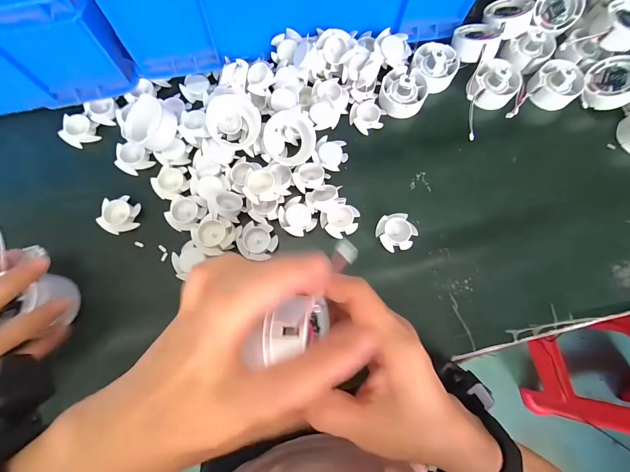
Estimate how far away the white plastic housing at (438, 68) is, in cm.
36.4
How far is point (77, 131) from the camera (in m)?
0.33
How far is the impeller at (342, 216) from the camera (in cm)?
31.5
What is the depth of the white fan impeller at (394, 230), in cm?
31.3
